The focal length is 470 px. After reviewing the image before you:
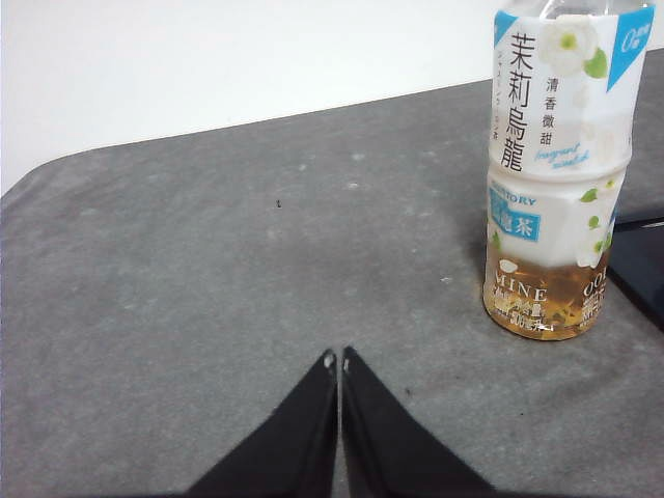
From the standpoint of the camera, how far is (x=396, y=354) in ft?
0.910

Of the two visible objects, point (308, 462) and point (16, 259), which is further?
point (16, 259)

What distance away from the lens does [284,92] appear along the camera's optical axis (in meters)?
0.671

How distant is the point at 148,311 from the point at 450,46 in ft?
1.796

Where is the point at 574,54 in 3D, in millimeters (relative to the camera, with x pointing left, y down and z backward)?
(-90, -75, -183)

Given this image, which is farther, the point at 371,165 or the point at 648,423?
the point at 371,165

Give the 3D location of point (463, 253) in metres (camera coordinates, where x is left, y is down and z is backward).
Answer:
(-0.092, 0.003, -0.350)

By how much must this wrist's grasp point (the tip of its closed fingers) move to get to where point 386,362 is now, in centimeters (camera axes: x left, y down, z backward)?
(-2.6, 3.6, -15.0)

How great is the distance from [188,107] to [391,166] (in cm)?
33.7

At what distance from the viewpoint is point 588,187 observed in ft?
0.701

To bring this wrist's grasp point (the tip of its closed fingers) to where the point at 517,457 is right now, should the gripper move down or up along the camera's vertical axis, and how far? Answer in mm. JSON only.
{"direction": "down", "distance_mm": 65}

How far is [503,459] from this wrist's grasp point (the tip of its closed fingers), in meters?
0.135

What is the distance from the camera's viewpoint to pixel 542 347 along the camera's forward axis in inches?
10.48

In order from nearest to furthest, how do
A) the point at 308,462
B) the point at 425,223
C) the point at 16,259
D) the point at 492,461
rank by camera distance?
the point at 308,462 → the point at 492,461 → the point at 425,223 → the point at 16,259

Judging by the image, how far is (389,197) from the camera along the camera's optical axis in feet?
1.442

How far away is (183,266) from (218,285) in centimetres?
5.0

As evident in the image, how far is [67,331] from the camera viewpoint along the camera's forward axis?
338mm

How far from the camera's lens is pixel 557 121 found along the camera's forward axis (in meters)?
0.198

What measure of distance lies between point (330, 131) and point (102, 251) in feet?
1.032

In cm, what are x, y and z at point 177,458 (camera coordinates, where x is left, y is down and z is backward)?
(8.2, 10.6, -24.0)

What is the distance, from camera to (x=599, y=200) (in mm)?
219

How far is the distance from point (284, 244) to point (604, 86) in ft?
0.865

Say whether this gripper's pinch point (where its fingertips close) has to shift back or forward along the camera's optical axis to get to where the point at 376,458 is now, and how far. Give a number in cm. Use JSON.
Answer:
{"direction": "back", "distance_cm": 4.9}

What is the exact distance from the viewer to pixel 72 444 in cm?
25.6

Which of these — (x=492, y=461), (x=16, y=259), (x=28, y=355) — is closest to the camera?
(x=492, y=461)

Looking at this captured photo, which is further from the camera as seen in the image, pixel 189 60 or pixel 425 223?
pixel 189 60

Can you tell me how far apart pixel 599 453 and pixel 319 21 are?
59.1cm
